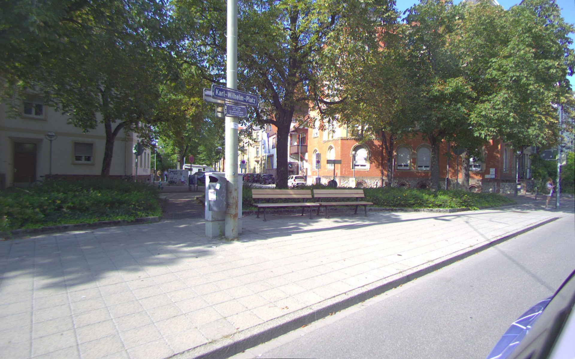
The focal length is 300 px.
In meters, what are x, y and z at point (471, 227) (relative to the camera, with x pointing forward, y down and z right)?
(8.48, 1.41, 5.35)

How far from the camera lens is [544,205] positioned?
17316mm

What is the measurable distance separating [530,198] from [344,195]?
21483 mm

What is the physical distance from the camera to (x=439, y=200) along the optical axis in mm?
11868

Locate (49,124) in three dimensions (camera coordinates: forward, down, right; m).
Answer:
(21.73, -3.64, -17.13)

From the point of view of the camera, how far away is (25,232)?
5.62 meters

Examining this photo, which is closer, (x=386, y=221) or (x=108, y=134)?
(x=386, y=221)

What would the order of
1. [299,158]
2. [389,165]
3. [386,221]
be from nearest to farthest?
[386,221] → [389,165] → [299,158]

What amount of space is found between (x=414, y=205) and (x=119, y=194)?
10230 mm

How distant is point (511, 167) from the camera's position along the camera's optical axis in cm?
2791

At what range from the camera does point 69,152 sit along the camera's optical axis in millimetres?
22575

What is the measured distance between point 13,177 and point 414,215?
2580 cm

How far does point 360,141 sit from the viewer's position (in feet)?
89.9

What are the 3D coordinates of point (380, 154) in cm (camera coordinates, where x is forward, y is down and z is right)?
(3103, -219, 1015)

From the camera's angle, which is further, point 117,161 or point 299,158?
point 299,158

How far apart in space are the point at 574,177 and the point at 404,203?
3033cm

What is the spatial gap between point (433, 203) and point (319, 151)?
2542 centimetres

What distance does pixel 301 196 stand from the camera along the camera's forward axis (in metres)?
9.34

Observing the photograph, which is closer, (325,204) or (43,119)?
(325,204)

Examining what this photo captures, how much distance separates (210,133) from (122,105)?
121 ft

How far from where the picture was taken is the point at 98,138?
23.8 metres

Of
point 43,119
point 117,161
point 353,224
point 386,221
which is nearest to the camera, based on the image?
point 353,224

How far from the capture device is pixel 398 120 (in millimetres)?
16319
